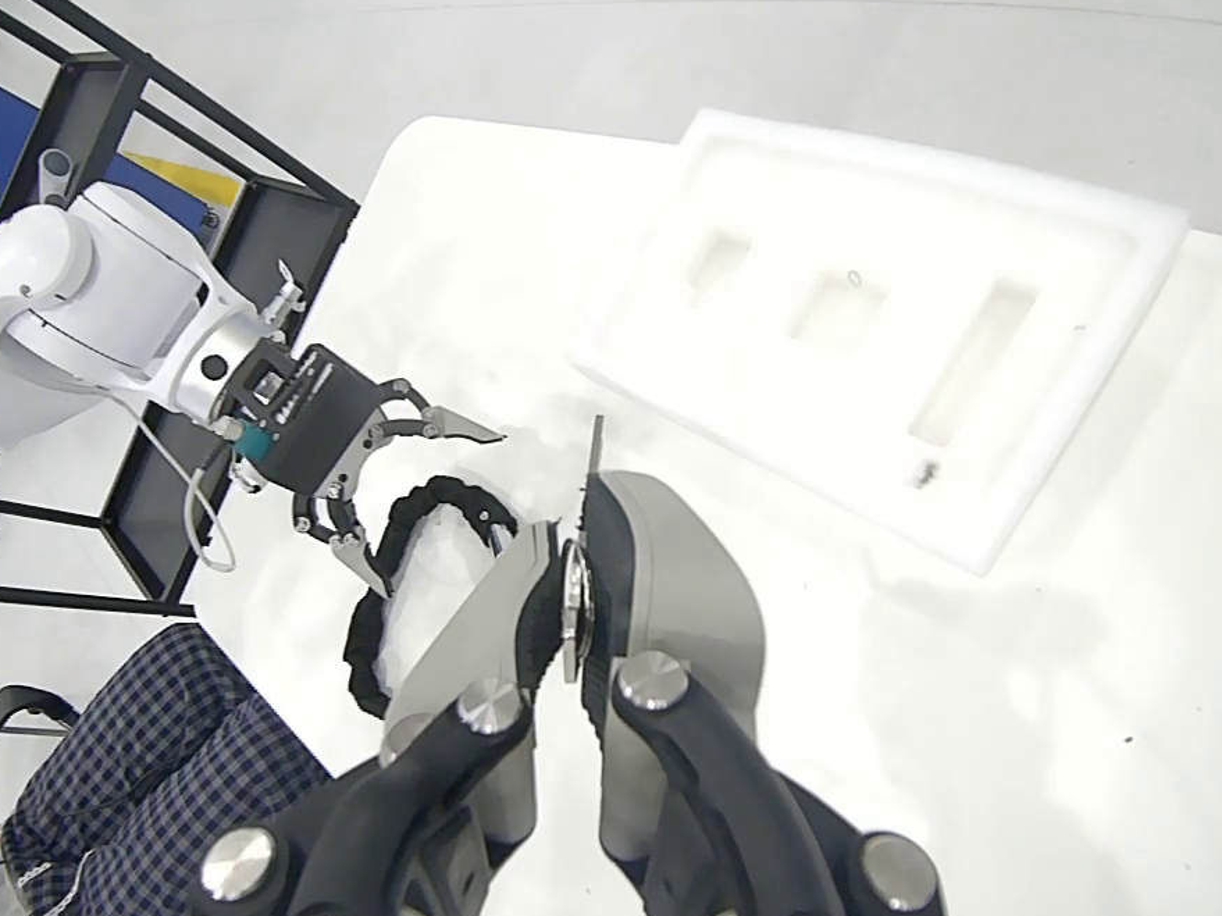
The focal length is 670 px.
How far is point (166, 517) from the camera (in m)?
1.193
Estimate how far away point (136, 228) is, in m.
0.351
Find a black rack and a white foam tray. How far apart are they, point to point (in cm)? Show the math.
Black rack: pixel (300, 218), depth ≈ 112.0 cm
White foam tray: pixel (894, 325), depth ≈ 38.4 cm
Difference in the image plane ≈ 78.1 cm
Depth difference = 112.0 - 38.4 = 73.6 cm
Total distance = sqrt(difference in the image plane^2 + depth difference^2) = sqrt(78.1^2 + 73.6^2) = 107.3 cm
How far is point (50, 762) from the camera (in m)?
0.891
